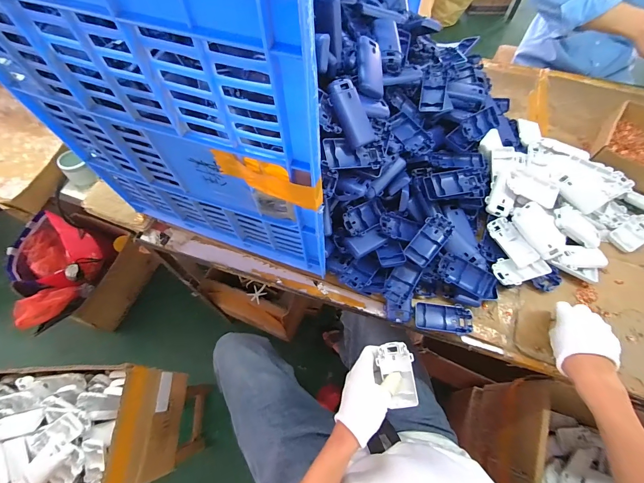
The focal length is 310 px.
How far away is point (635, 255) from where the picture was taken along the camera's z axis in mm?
557

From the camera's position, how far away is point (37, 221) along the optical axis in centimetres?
104.5

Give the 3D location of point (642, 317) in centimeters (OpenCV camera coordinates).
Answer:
(52.9, 12.6, 51.0)

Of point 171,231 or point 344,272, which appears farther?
point 171,231

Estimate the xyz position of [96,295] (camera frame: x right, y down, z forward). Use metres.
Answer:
(-0.765, 0.182, 1.047)

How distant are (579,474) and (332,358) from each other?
71.9cm

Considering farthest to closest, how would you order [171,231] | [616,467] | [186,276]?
[186,276]
[171,231]
[616,467]

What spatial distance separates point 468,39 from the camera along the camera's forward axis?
2.416 feet

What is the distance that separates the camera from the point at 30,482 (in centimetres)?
52.6

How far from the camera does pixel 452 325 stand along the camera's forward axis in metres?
0.518

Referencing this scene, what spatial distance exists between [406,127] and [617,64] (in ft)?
2.794

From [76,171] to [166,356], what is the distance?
0.787 m

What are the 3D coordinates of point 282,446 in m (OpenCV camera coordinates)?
(-0.068, 0.354, 0.532)

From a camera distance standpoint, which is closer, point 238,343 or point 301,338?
point 238,343

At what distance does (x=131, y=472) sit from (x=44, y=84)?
63.4cm

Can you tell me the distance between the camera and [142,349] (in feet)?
3.810

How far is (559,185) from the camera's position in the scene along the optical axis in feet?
1.791

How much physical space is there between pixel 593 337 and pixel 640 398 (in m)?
0.145

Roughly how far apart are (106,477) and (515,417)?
0.746m

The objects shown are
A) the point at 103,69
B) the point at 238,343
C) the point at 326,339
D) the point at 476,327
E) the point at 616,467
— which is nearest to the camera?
the point at 103,69

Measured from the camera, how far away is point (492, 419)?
690 millimetres

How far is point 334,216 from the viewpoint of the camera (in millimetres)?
548

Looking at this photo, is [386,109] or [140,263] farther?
[140,263]
